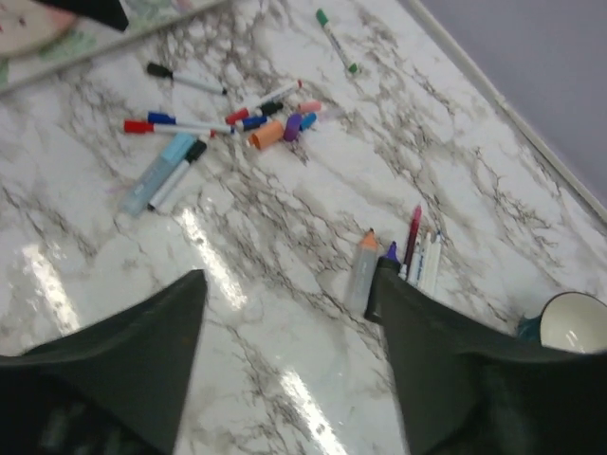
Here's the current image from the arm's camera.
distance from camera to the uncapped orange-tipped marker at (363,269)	421 mm
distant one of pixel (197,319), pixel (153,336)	Pixel (197,319)
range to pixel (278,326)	393 mm
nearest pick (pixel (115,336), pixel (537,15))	Pixel (115,336)
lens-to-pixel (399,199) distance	482 mm
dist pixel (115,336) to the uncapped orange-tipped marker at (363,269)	355 mm
